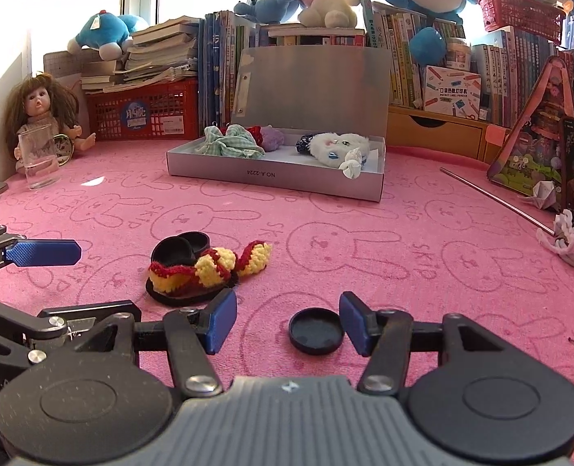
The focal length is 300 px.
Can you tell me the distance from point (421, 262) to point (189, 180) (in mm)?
310

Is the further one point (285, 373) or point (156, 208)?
point (156, 208)

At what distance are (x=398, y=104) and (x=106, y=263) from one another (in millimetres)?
605

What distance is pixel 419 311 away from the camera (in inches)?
7.38

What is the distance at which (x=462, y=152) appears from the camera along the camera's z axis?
0.515 metres

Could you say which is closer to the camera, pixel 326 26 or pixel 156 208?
pixel 156 208

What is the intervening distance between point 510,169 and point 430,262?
1.057ft

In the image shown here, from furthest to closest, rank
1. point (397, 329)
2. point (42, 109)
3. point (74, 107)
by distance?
point (74, 107)
point (42, 109)
point (397, 329)

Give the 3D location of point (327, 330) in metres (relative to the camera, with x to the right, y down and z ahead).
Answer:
(0.024, 0.058, 0.173)

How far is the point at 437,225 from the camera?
11.60 inches

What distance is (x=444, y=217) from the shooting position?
31.2 cm

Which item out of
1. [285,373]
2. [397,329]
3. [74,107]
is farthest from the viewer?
[74,107]

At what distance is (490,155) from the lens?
1.613ft

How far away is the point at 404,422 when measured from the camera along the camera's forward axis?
0.146ft

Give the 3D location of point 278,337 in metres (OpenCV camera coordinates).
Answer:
(-0.005, 0.061, 0.171)

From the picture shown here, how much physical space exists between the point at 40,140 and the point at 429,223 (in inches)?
23.51

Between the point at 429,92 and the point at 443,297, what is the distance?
18.42 inches

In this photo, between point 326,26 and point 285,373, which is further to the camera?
point 326,26

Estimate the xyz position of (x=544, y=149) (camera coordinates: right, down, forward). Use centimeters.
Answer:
(41.6, -13.0, 34.4)

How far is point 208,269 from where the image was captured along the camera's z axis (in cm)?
19.1

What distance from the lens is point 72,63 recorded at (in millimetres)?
583

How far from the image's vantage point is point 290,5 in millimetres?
547

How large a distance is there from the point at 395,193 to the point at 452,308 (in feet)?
0.692
